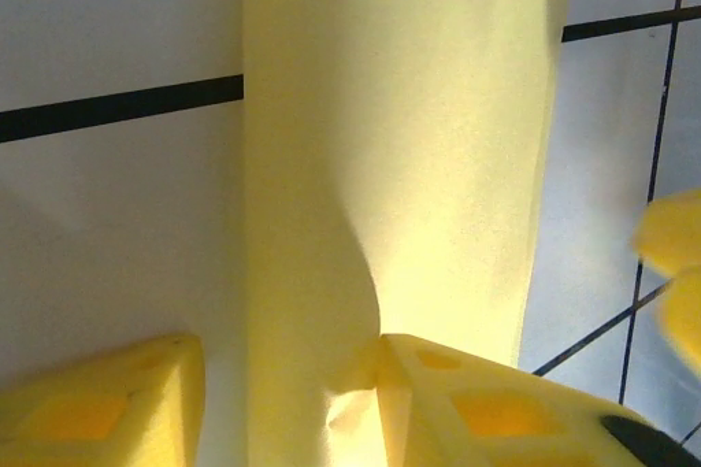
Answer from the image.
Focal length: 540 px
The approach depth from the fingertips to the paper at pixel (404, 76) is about 3 centimeters.
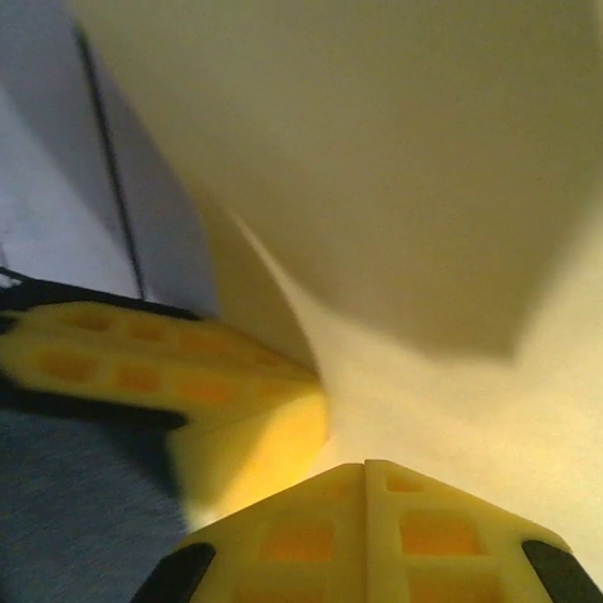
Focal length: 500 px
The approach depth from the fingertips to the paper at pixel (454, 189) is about 1 centimeter.
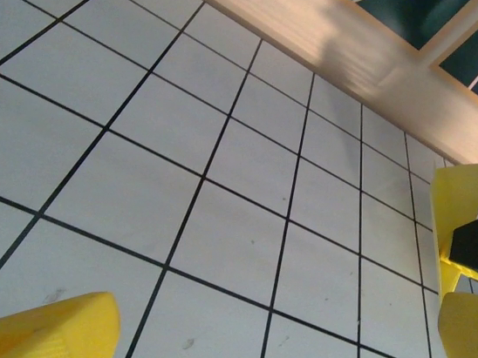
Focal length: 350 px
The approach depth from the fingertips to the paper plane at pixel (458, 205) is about 26 centimeters.
